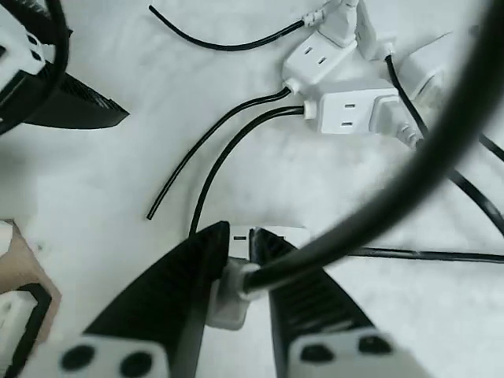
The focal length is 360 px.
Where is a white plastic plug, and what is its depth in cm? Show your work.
Position in the image: (375, 31)
Edges: (356, 30), (395, 30)
Size in the image = 395 - 356 = 39 px
True size ~ 2.6 cm
Depth = focal length * true size / size in the image = 360 * 2.6 / 39 = 24.0 cm
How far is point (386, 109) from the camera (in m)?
0.240
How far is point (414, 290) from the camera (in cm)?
20.7
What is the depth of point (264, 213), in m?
0.227
